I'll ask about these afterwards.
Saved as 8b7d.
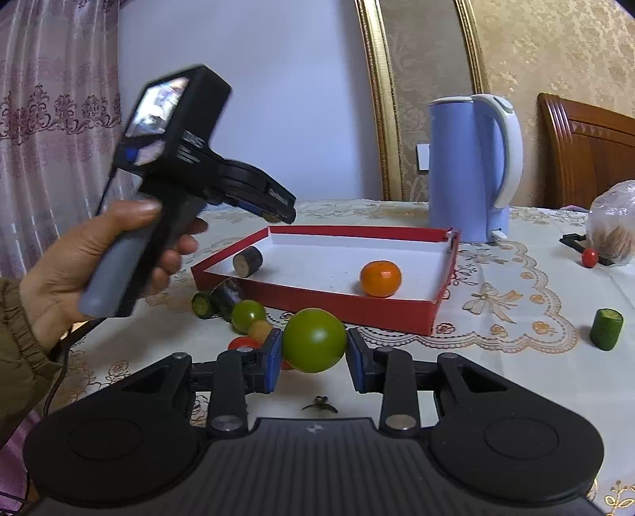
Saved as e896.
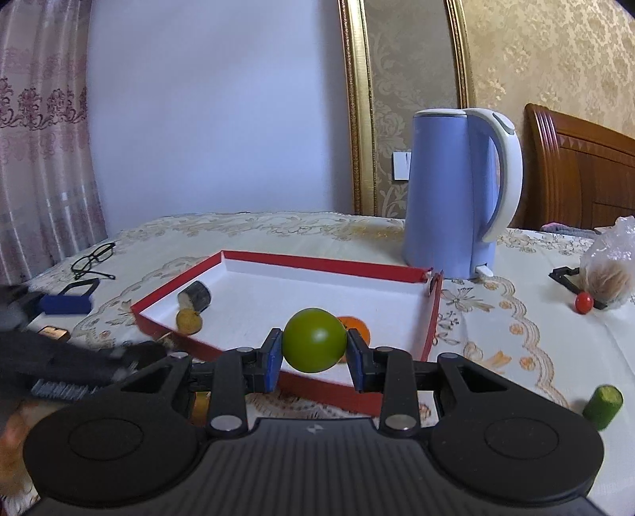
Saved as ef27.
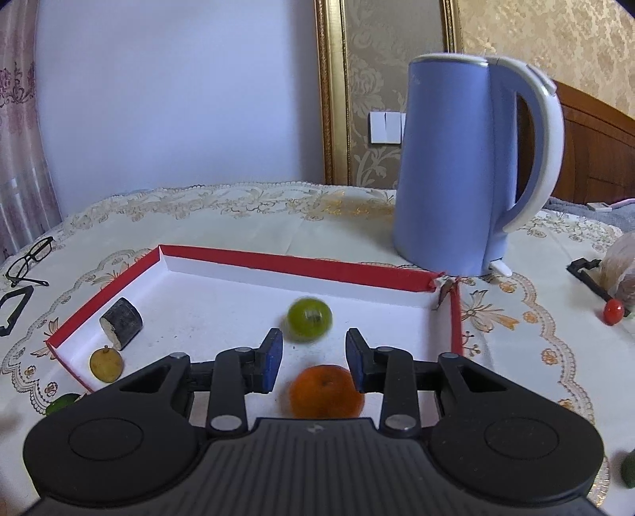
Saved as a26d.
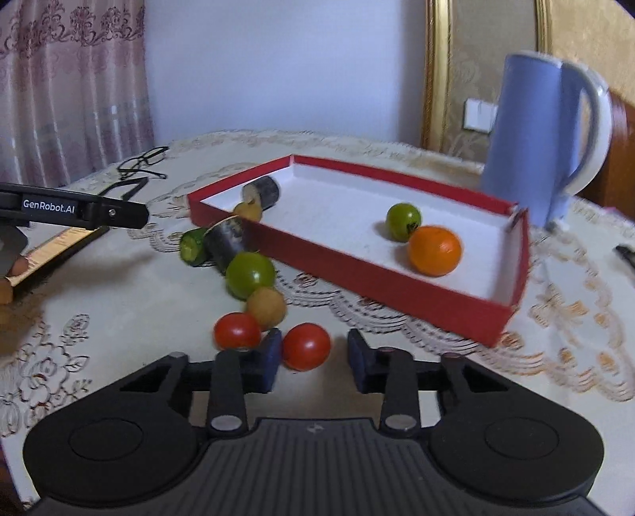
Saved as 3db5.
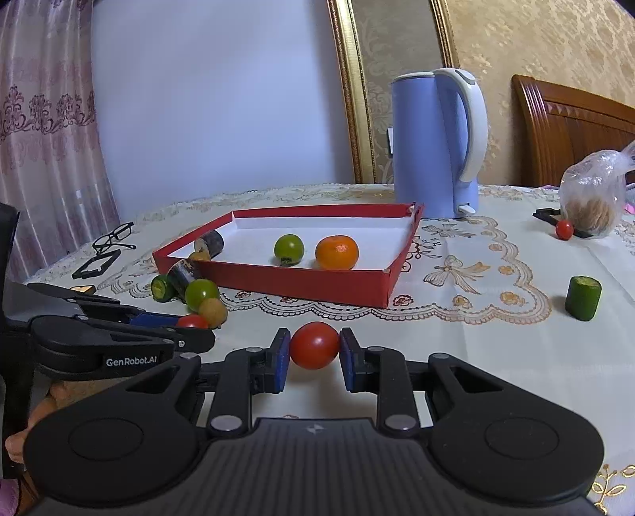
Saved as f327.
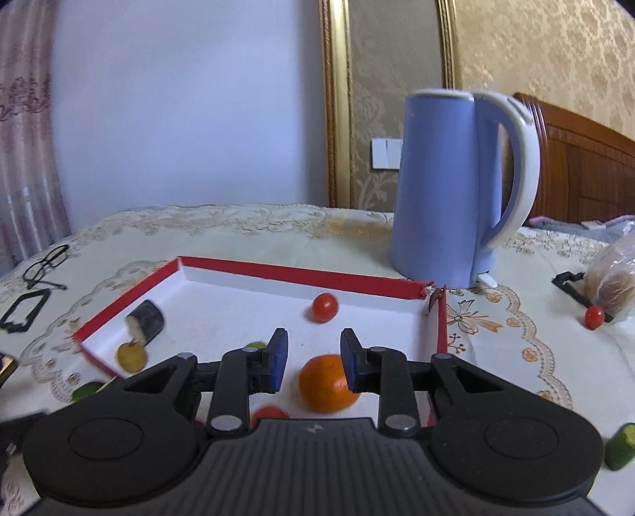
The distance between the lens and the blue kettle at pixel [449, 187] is 11.5 inches.
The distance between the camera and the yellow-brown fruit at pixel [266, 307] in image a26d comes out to 6.8 inches.
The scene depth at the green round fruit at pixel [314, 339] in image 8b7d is 5.1 inches.
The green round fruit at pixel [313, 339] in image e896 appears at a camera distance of 5.0 inches.
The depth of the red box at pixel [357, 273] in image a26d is 7.8 inches.
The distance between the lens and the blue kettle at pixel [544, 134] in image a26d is 10.1 inches.
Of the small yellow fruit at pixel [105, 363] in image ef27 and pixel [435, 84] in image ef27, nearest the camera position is the small yellow fruit at pixel [105, 363] in image ef27.
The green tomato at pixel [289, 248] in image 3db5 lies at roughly 12.9 inches from the camera.
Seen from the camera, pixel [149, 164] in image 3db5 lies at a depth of 46.4 inches.
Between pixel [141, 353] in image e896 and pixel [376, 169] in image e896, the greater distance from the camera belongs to pixel [376, 169] in image e896.
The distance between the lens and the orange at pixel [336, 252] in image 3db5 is 11.7 inches.
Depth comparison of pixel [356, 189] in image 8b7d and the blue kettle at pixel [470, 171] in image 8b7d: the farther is pixel [356, 189] in image 8b7d.
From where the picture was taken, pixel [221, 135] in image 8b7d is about 44.6 inches away.
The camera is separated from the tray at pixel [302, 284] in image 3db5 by 10.4 inches.
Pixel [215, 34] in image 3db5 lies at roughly 35.2 inches from the camera.
